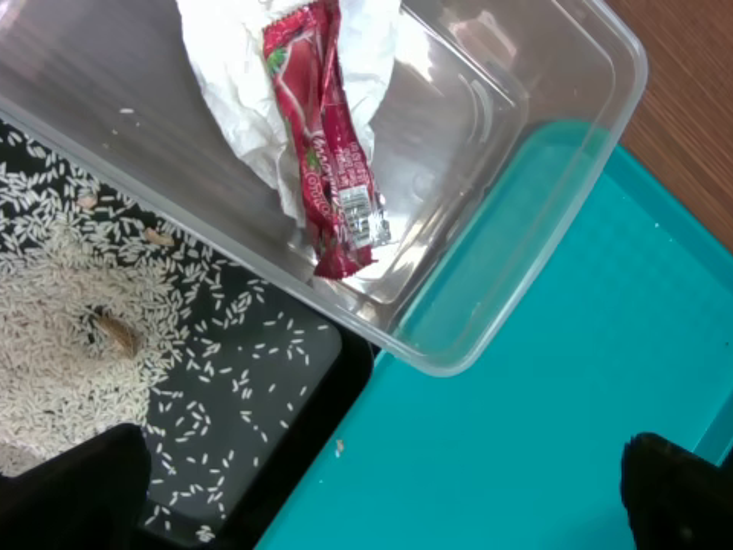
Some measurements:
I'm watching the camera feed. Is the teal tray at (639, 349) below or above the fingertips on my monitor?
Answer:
above
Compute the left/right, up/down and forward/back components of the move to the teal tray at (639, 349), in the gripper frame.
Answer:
right by 7.6 in, then down by 5.8 in, then forward by 9.7 in
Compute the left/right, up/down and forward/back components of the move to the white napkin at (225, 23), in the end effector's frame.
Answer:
left by 3.1 in, then up by 3.0 in, then forward by 7.7 in
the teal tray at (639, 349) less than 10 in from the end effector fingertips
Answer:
nope
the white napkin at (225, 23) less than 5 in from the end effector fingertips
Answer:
nope
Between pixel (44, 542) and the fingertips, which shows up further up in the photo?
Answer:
the fingertips
